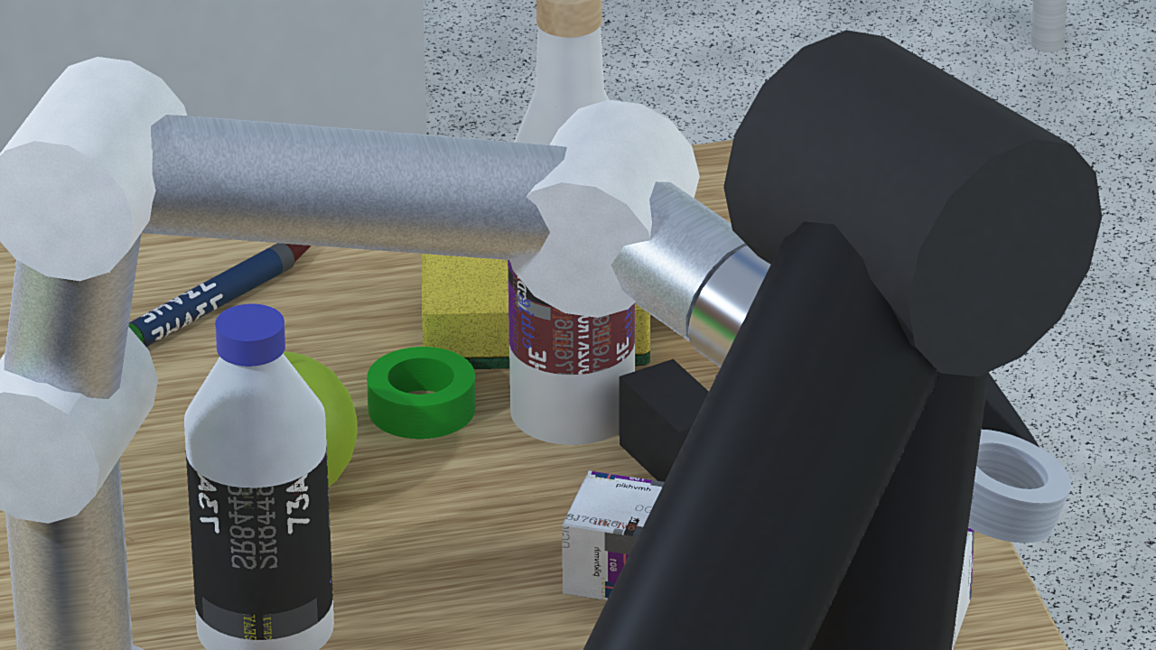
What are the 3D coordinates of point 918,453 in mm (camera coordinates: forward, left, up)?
(1682, -117, -44)

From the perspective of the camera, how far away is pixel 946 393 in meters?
1.67

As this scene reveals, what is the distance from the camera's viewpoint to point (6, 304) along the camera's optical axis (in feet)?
7.96

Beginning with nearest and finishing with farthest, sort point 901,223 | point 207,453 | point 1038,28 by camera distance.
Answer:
point 901,223 < point 207,453 < point 1038,28

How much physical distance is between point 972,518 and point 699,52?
2.13m

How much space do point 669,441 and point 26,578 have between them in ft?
1.17

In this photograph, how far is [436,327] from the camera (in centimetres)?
236.0

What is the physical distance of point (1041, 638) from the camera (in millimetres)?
2186

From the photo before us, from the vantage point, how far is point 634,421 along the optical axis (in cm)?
229.7

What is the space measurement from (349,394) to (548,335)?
98mm

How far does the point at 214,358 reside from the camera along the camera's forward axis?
238.4 cm

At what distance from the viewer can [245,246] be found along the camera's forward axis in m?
2.47

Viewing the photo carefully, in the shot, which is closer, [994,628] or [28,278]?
[28,278]

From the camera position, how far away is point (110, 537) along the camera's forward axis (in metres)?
2.04

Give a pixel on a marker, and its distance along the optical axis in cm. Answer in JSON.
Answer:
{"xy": [216, 292], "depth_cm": 241.3}

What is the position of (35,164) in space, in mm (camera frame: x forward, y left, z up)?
(1916, 213, 63)

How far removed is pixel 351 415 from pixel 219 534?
0.14 metres

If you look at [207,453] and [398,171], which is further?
[207,453]
